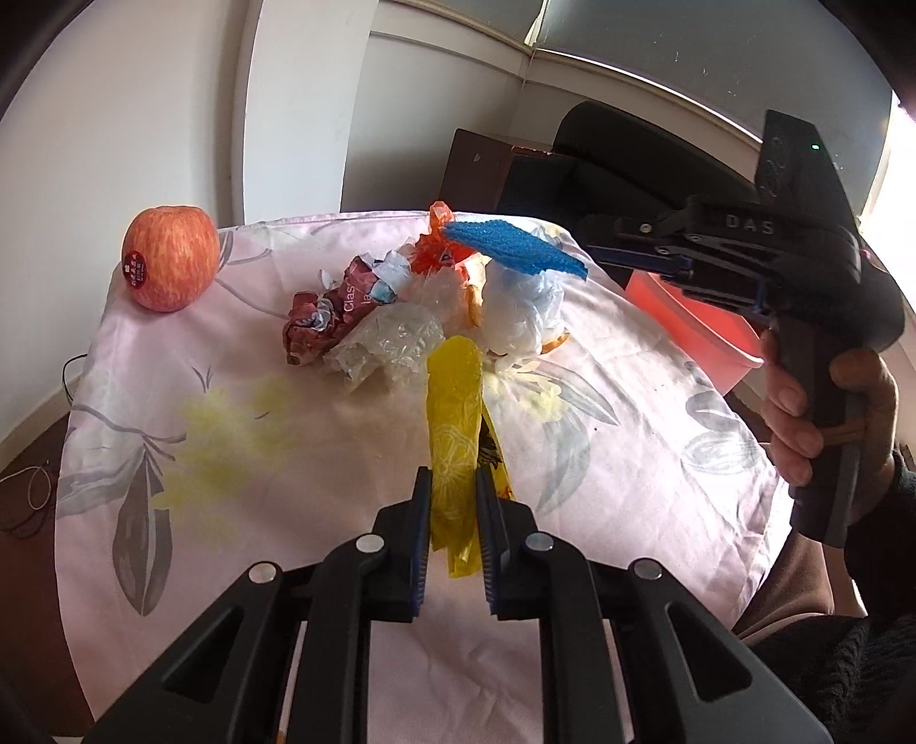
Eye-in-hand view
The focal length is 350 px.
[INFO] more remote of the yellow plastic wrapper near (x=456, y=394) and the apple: The apple.
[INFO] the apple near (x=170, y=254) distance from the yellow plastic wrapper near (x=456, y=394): 20.8 cm.
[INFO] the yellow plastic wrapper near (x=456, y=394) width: 1.5 cm.
